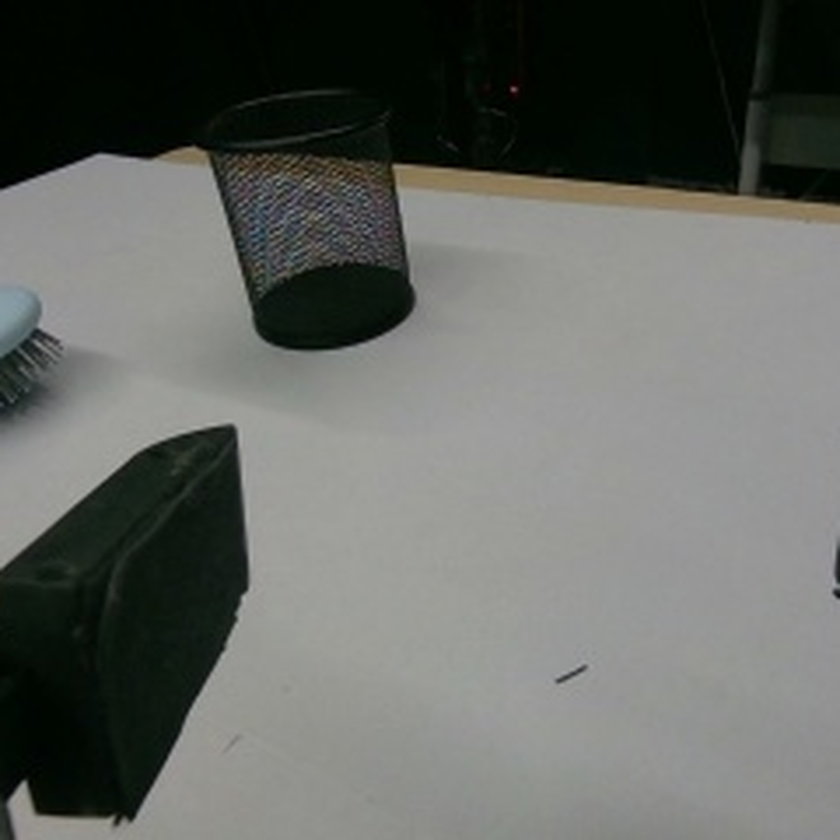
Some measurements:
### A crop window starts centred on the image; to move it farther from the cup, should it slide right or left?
right

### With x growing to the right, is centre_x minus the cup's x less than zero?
no

